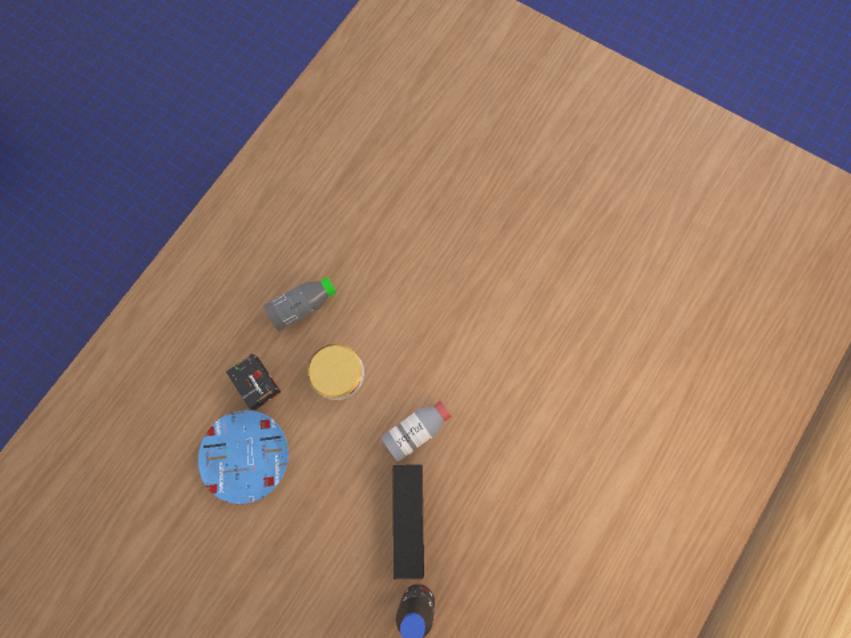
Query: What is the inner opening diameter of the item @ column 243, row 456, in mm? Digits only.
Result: 137
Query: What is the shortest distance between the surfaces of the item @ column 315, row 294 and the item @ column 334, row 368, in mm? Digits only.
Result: 60
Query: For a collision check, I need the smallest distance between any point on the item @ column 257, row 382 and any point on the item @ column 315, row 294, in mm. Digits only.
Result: 52
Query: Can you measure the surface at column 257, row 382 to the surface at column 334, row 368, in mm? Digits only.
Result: 121
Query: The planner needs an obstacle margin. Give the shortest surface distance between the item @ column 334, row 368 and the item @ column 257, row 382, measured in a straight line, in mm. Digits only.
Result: 51
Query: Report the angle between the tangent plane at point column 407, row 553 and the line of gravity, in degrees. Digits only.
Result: 90
